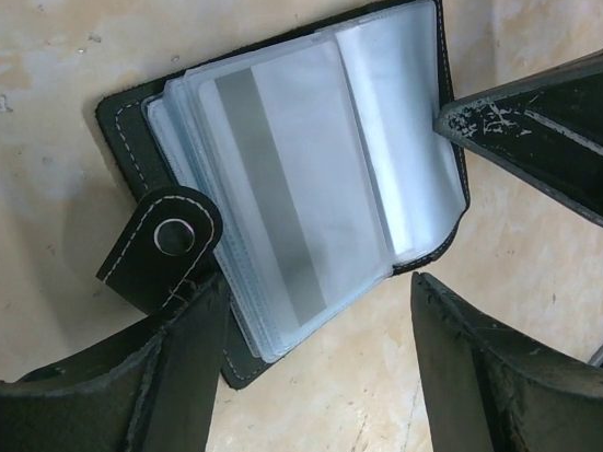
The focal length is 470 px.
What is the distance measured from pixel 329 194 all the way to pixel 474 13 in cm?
13.1

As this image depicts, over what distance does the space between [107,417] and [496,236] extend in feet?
0.790

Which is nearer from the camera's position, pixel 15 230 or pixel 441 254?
pixel 15 230

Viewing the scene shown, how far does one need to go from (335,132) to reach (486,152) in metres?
0.072

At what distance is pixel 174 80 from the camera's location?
13.0 centimetres

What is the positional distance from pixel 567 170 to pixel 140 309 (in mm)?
164

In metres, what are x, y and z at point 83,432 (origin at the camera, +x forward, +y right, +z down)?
(0.060, -0.027, 0.026)

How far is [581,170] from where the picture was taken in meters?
0.180

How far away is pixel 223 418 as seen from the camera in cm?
16.6

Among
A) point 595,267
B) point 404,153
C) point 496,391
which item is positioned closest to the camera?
point 496,391

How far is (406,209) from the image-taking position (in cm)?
18.9

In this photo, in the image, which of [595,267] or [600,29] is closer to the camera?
[600,29]

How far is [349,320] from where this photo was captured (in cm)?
19.9

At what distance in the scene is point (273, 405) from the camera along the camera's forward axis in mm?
179

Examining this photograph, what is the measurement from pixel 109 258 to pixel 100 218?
1.4 cm

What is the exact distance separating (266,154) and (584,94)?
12.2 cm

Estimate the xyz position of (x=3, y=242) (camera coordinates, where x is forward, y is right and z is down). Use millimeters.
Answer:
(119, -74, 4)

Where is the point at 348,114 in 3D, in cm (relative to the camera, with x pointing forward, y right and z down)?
(16.7, 1.7, -4.0)

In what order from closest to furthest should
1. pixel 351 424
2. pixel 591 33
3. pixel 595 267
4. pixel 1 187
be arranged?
pixel 1 187
pixel 351 424
pixel 591 33
pixel 595 267

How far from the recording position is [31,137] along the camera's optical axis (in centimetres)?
11.9

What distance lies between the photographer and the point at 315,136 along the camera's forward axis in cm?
15.9

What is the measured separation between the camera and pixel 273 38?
0.158 m

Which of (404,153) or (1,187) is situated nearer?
(1,187)
